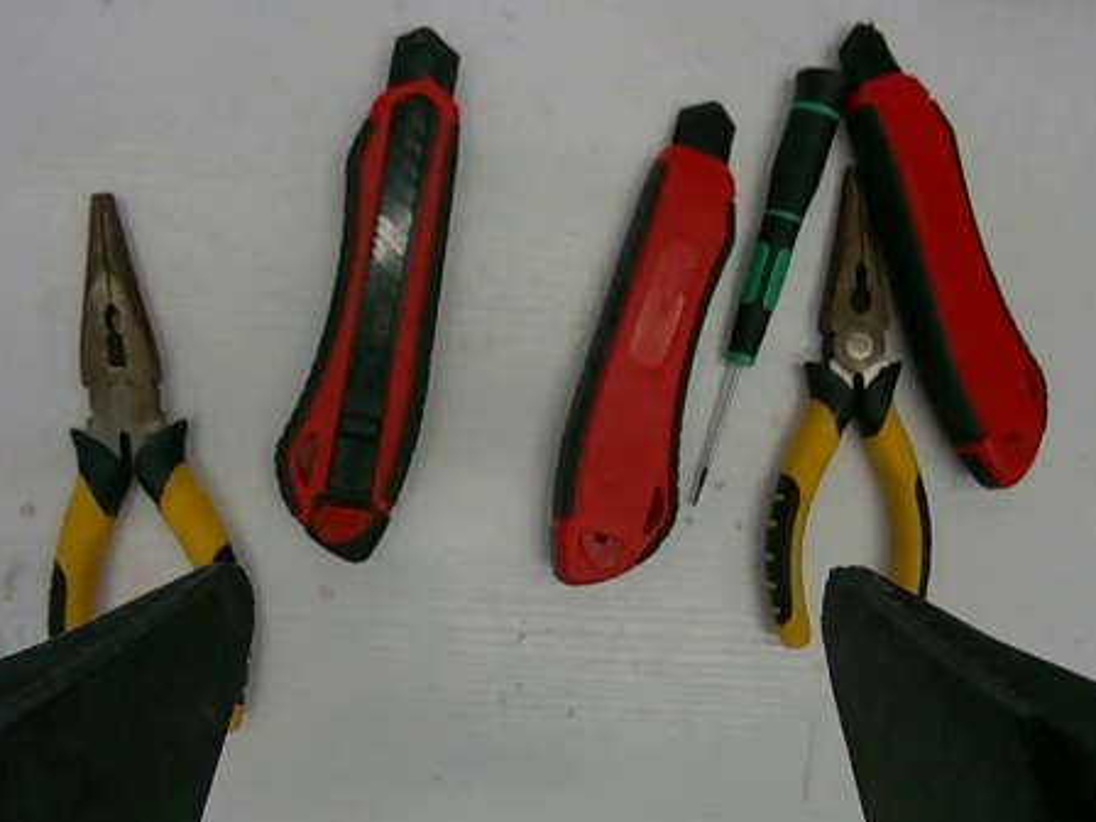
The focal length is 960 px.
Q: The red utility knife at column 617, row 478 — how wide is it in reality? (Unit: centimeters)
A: 3.2 centimeters
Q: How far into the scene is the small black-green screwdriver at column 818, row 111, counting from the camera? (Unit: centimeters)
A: 30.4 centimeters
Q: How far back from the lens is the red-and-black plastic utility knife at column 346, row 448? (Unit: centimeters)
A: 28.2 centimeters
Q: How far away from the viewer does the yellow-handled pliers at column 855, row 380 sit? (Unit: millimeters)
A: 319 millimeters
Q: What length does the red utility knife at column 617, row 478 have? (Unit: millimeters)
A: 153 millimeters
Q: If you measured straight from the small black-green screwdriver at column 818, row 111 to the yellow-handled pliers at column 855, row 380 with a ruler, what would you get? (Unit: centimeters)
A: 8.7 centimeters
